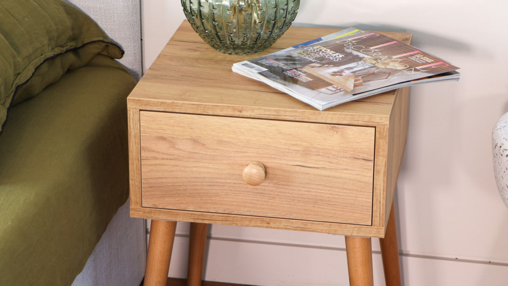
> Please verify whether the lens is less than 0.6 meters from the drawer front.
no
> What distance separates the nightstand top from the camera, in metres?
1.185 meters
> From where this photo was taken, how far away is the spot at pixel x=374, y=80, in metres?
1.181 meters
> depth of the tapered wooden leg at x=159, y=252
Measure in metres.
1.281 meters
> What's the camera depth reading for the stacked magazine at x=346, y=67, in metres?
1.218 meters
